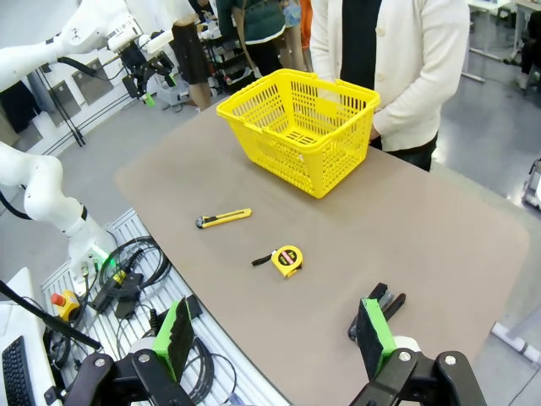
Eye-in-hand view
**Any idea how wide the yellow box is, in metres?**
~0.391 m

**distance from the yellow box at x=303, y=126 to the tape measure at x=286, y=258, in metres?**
~0.461 m

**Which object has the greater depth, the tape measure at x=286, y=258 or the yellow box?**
The yellow box

